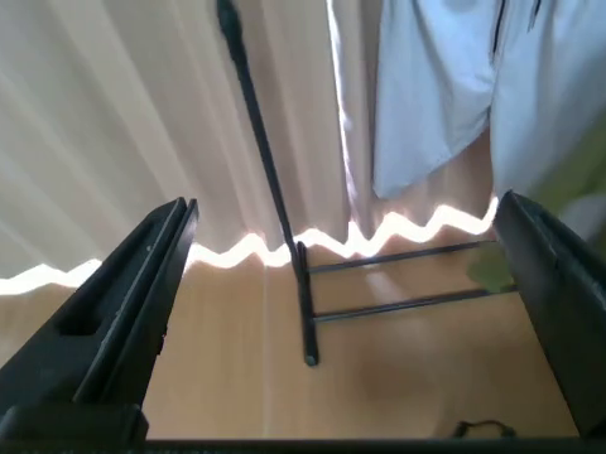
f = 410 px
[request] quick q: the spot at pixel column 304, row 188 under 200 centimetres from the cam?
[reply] yes
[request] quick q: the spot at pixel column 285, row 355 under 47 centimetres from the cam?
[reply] no
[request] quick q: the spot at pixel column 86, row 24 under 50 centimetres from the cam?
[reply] no
